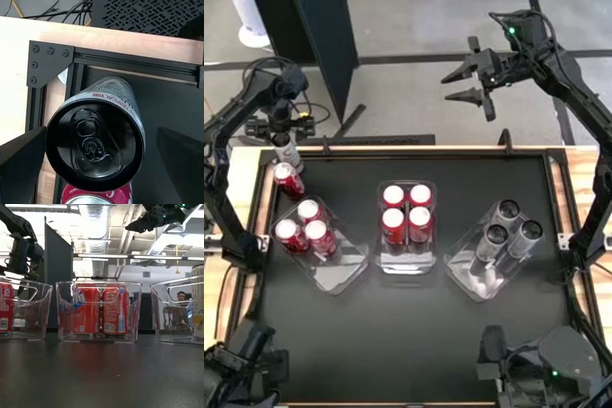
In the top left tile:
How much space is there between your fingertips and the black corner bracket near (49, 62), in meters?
roughly 0.152 meters

